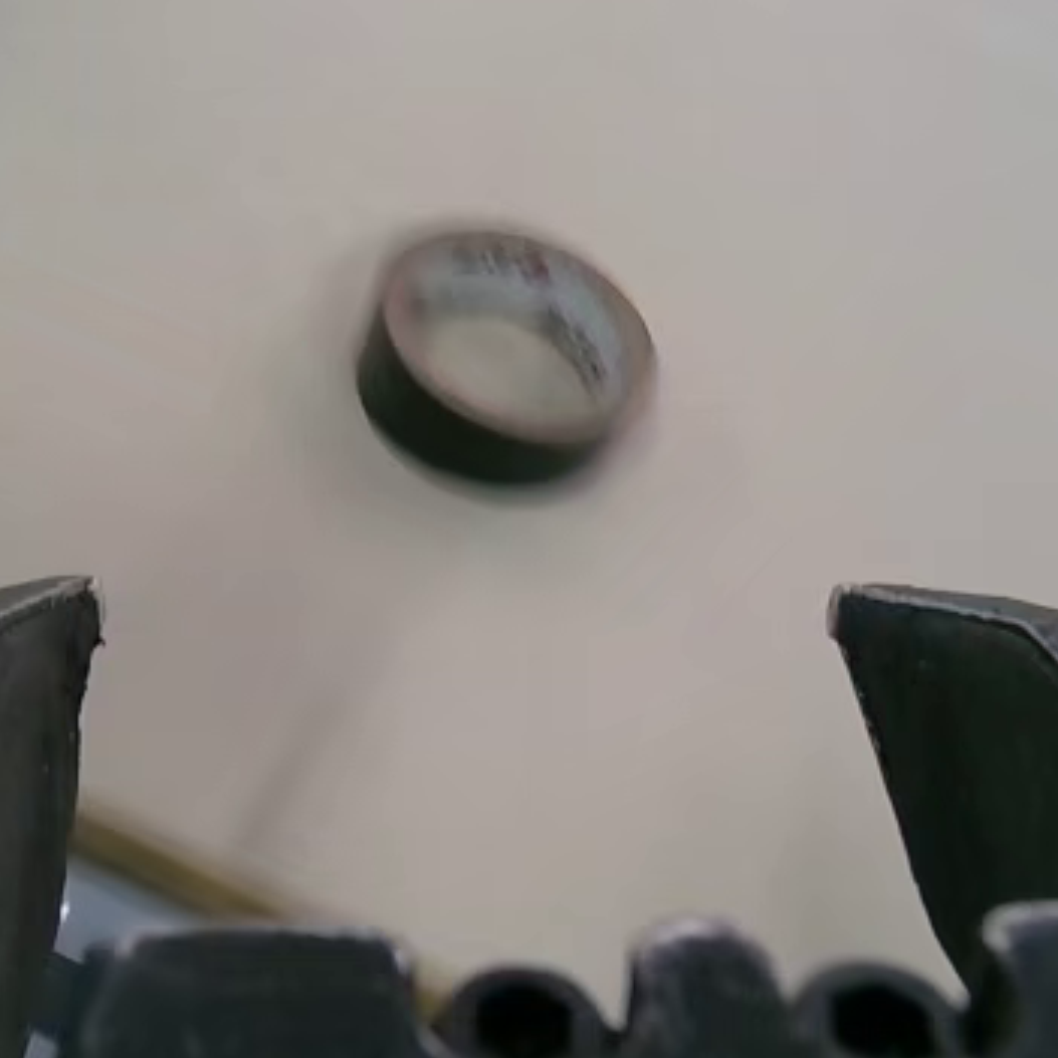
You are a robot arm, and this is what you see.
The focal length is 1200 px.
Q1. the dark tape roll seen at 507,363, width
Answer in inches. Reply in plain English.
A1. The physical width of the dark tape roll seen at 507,363 comes out to 2.0 inches.

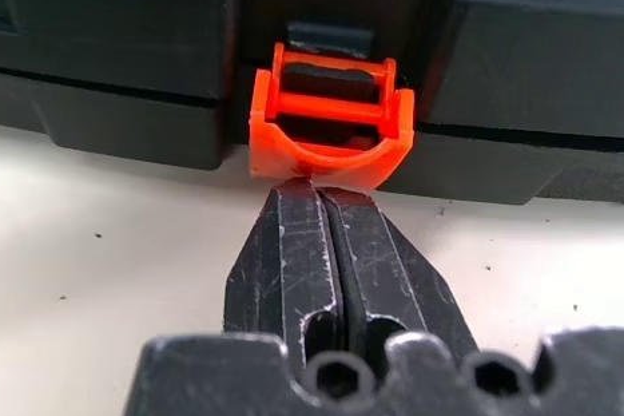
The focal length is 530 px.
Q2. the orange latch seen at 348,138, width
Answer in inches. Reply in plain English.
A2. The physical width of the orange latch seen at 348,138 comes out to 1.1 inches.

